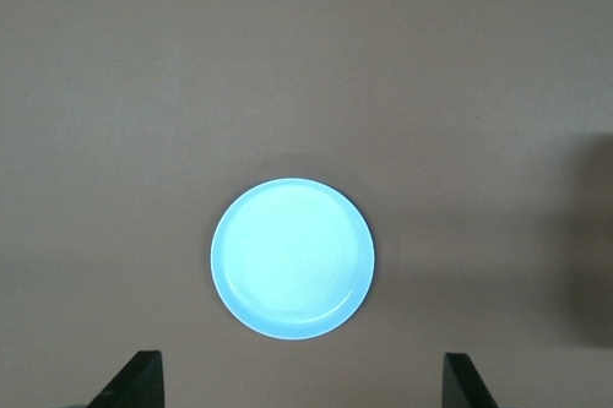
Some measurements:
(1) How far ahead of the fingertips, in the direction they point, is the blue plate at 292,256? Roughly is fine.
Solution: About 0.39 meters along the axis.
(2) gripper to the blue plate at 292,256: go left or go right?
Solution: Should be left.
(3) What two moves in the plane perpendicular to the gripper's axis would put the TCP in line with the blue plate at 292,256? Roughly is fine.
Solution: Shift 0.04 meters to the left and 0.04 meters down.
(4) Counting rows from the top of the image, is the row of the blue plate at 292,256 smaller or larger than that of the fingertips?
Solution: The row number is smaller for the blue plate at 292,256.
